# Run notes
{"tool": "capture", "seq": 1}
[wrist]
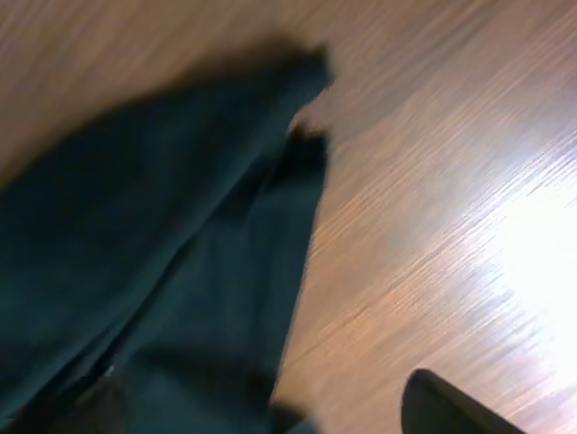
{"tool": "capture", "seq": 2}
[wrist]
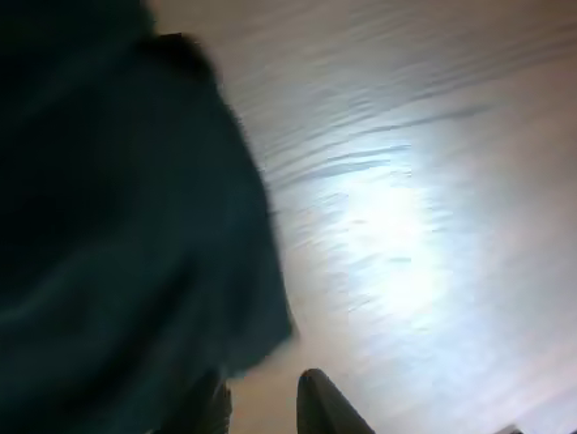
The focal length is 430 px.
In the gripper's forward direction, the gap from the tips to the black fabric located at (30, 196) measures 63 mm.
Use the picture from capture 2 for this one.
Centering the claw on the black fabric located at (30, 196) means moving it 78 mm left and 23 mm up.
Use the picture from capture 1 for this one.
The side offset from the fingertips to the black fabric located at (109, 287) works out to 96 mm left.
